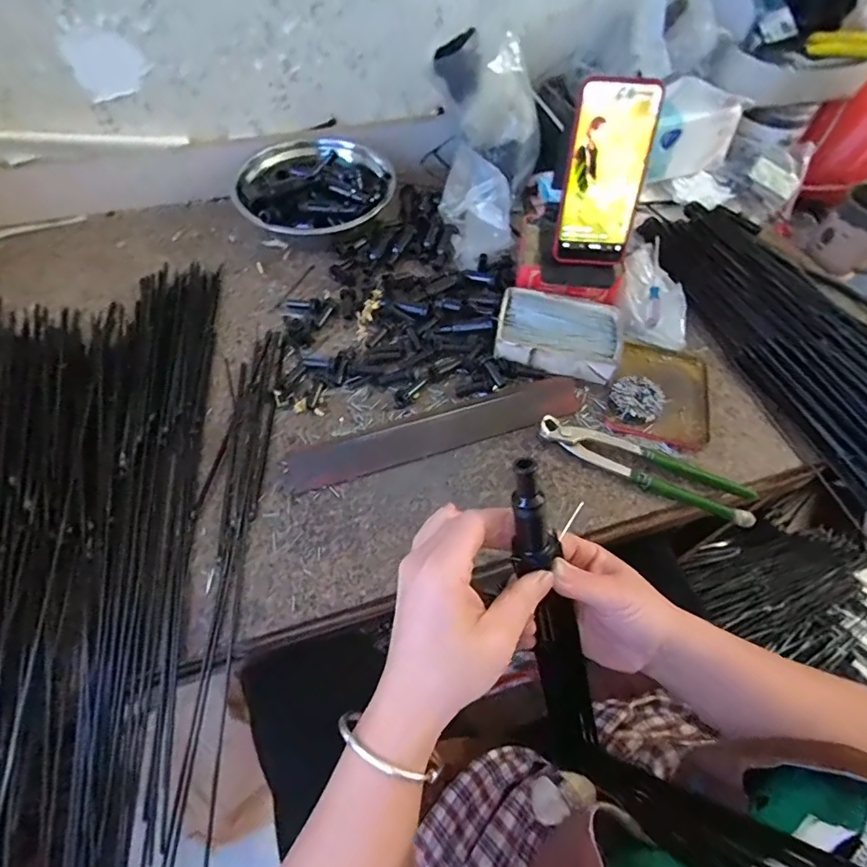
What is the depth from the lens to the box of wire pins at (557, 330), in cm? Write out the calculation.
Edges: (497, 324), (621, 348)
True size across the line of sight ≈ 13.7 cm
Size in pixels = √((621 − 497)² + (348 − 324)²) = 126 px
Focal length ≈ 470 px
Depth = focal length × true size / size in pixels = 470 × 13.7 / 126 = 51.1 cm
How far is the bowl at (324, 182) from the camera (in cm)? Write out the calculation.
Edges: (233, 195), (396, 182)
True size across the line of sight ≈ 21.2 cm
Size in pixels = √((396 − 233)² + (195 − 182)²) = 164 px
Depth = focal length × true size / size in pixels = 470 × 21.2 / 164 = 60.8 cm
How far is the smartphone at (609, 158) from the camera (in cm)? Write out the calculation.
Edges: (627, 77), (582, 265)
True size across the line of sight ≈ 19.5 cm
Size in pixels = √((627 − 582)² + (265 − 77)²) = 193 px
Depth = focal length × true size / size in pixels = 470 × 19.5 / 193 = 47.5 cm
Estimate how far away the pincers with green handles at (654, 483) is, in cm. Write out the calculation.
Edges: (538, 432), (751, 512)
True size across the line of sight ≈ 21.2 cm
Size in pixels = √((751 − 538)² + (512 − 432)²) = 228 px
Depth = focal length × true size / size in pixels = 470 × 21.2 / 228 = 43.7 cm
